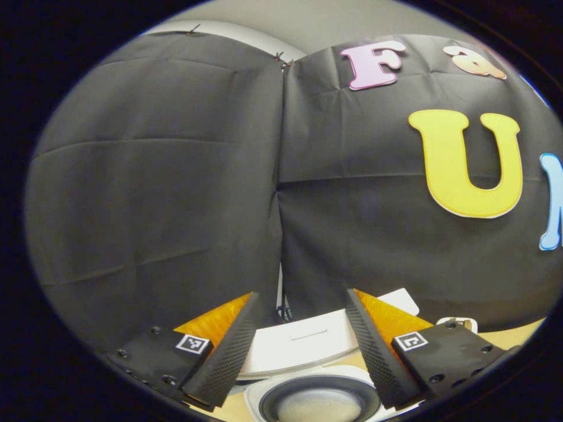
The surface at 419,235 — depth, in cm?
40.3 cm, roughly.
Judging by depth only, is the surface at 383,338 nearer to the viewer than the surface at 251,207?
Yes.
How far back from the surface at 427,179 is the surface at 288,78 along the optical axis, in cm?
About 39.2 cm.
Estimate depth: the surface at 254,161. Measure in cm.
That's 69.3 cm.
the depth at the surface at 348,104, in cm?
It's 53.6 cm away.
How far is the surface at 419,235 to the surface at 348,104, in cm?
Close to 55.2 cm.
